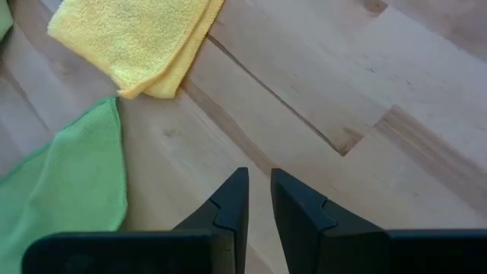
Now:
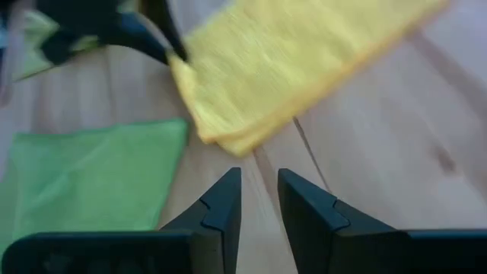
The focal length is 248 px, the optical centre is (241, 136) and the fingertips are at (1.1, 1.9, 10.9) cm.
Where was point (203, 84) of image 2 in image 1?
[110, 44]
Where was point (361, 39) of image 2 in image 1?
out of view
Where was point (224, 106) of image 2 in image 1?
[137, 54]
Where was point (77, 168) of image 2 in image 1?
[36, 195]
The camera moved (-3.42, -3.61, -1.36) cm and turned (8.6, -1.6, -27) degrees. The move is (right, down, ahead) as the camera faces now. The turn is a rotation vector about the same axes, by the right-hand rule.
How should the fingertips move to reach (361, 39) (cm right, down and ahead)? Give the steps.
In image 1: out of view, so can't triangulate
Estimated depth ≈ 22.6 cm
Right of the camera ≈ 11.0 cm
Down from the camera ≈ -9.0 cm
Offset = (right, down, depth) - fingertips = (11.0, -9.0, 22.6) - (1.1, 1.9, 10.9) = (9.9, -10.9, 11.7) cm
Between the fingers? no
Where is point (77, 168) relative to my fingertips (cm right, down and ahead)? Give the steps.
In image 1: (36, 195)
Lens distortion: small
Corrected for the turn = (36, 195) rotated by (-8.6, 1.6, 27) degrees = (31, 133)
Parallax in x = 31 - 77 = -46 px
Pixels from centre = 31 - 241 = -210 px
Depth = (focal length × move right - pixels from centre × move ahead) / parallax = (248 × (-3.42) - (-210) × (-1.36)) / (-46) = (-848.16 - 285.6) / (-46) = -1133.76 / (-46) = 24.6 cm
Right of the camera = (x - centre x) × depth / focal length = (77 - 241) × 24.6 / 248 = -16.3 cm
Down from the camera = (y - centre y) × depth / focal length = (168 - 136) × 24.6 / 248 = 3.2 cm
Offset = (right, down, depth) - fingertips = (-16.3, 3.2, 24.6) - (1.1, 1.9, 10.9) = (-17.4, 1.3, 13.7) cm
Between the fingers? no
